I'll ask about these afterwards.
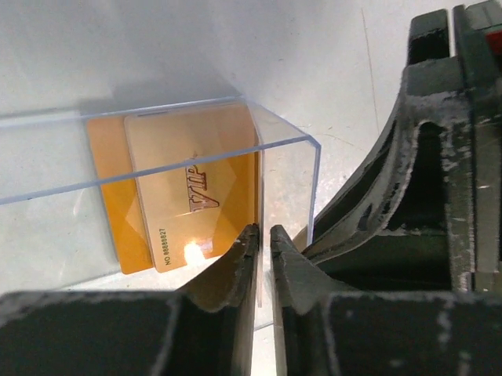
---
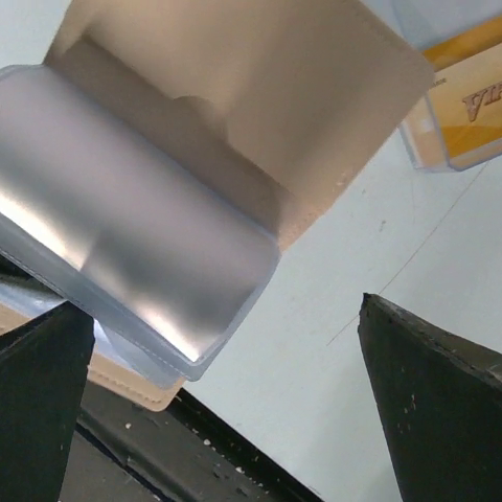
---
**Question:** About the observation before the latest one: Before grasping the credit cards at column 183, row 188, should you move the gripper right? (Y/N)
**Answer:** N

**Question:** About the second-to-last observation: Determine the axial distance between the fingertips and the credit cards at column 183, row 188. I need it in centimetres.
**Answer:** 2.5

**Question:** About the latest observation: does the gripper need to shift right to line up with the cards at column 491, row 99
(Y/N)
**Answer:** Y

